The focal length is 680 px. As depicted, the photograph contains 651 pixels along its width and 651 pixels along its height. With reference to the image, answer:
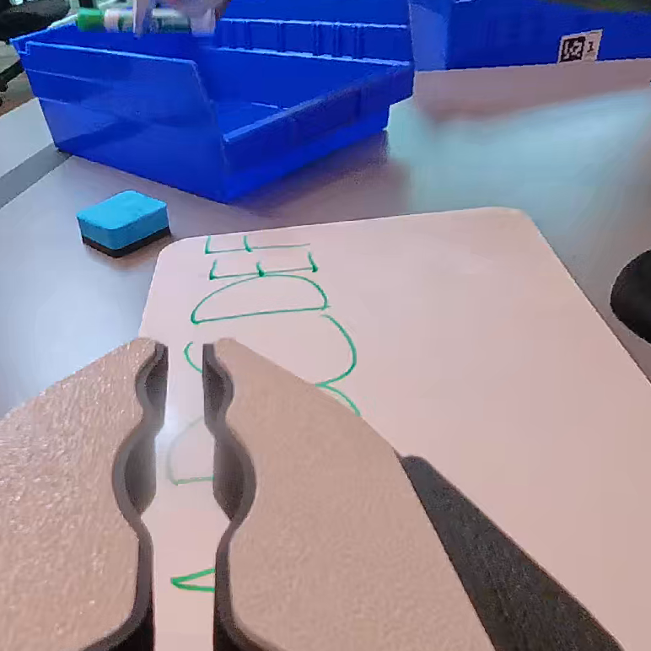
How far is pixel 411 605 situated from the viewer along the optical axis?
0.075 metres

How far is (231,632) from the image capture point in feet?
0.223

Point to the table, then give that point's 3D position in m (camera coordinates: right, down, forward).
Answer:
[605,143], at (0.189, -0.124, 0.556)

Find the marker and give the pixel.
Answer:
[125,18]

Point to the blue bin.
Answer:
(211,108)

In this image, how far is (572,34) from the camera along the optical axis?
784mm

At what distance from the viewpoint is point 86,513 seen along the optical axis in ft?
0.259

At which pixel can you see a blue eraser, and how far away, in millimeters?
(123, 220), 452 millimeters

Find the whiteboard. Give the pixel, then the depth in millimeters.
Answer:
(474, 415), 300 millimeters

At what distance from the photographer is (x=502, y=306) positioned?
0.373 meters

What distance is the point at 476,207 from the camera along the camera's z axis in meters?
0.482
